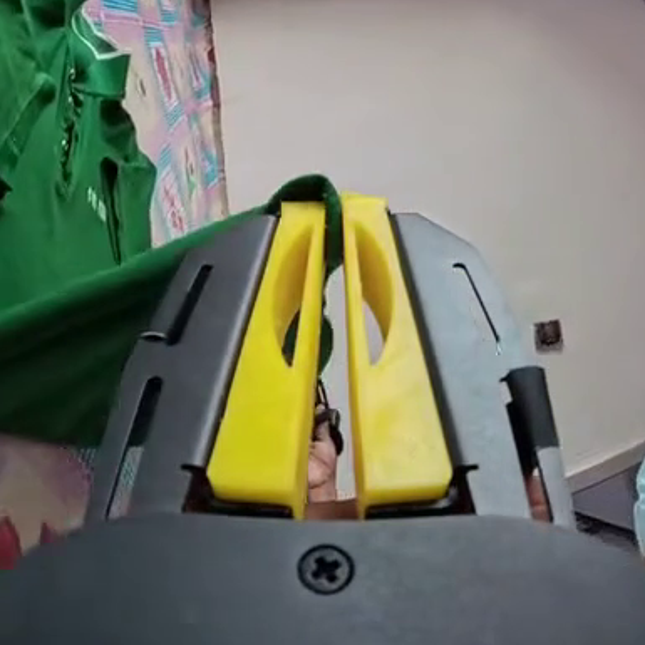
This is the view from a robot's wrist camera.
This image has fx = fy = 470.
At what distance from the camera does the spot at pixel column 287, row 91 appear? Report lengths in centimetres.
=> From where the picture was taken, the spot at pixel column 287, row 91 is about 169 cm away.
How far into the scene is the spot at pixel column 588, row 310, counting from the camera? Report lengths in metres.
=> The spot at pixel column 588, row 310 appears at a camera distance of 1.63 m.
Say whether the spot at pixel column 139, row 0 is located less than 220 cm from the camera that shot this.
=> yep
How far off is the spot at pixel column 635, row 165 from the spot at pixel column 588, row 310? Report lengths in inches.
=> The estimated distance from the spot at pixel column 635, row 165 to the spot at pixel column 588, row 310 is 29 in.
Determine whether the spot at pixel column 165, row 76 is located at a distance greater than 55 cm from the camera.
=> yep
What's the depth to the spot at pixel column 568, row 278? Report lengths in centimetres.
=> The spot at pixel column 568, row 278 lies at roughly 164 cm from the camera.
